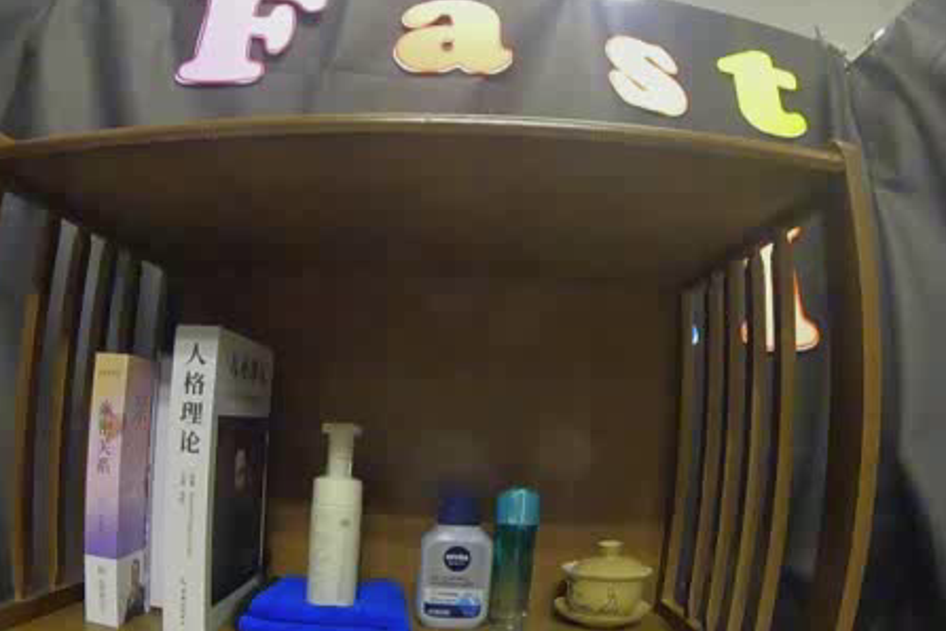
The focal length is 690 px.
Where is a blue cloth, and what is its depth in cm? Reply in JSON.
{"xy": [278, 615], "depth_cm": 50.7}
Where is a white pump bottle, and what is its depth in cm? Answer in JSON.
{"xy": [335, 492], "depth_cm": 57.2}
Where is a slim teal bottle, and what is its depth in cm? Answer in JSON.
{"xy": [515, 545], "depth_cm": 56.0}
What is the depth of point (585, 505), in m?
0.65
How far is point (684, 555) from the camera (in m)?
0.59
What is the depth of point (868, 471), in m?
0.30
